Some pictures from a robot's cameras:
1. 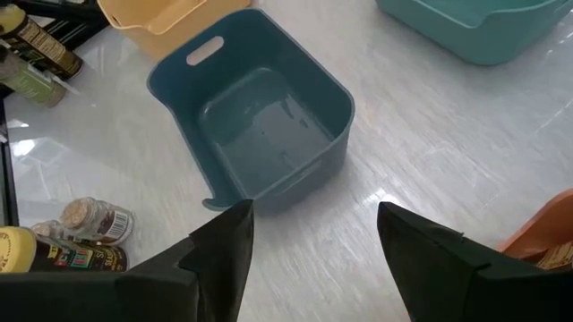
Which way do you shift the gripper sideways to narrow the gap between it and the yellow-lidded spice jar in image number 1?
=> left
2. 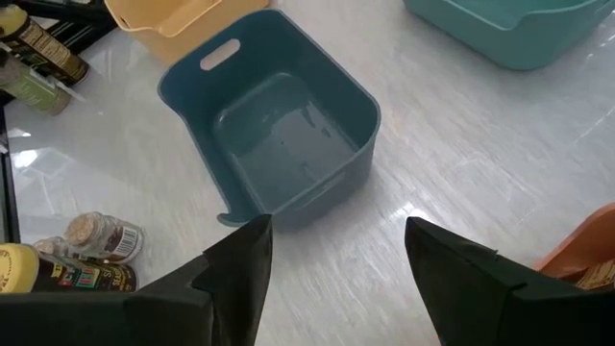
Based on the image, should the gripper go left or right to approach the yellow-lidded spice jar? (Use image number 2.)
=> left
